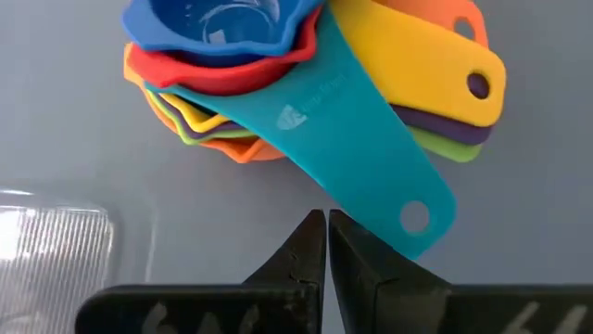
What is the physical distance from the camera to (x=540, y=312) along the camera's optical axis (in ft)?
0.117

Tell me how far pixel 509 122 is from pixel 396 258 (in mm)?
122

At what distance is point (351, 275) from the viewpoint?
7.4 centimetres

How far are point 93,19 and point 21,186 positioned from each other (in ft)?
0.368

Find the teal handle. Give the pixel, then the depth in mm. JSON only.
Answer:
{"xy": [366, 176], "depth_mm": 93}

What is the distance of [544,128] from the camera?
14.5cm

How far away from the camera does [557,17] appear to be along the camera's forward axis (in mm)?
153

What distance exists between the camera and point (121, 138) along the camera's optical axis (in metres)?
0.175

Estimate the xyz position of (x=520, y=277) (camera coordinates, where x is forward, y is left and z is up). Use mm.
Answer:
(137, -102, -50)

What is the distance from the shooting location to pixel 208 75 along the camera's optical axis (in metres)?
0.086

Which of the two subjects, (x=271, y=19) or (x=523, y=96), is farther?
(x=523, y=96)

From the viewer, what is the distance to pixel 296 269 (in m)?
0.064

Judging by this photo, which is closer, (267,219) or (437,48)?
(437,48)

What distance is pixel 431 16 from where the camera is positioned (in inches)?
4.23

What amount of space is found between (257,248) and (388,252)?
0.096 meters

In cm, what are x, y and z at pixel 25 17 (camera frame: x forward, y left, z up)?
(19.9, 18.2, 10.2)

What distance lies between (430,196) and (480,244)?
0.070 meters

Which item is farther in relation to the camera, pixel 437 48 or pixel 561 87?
pixel 561 87
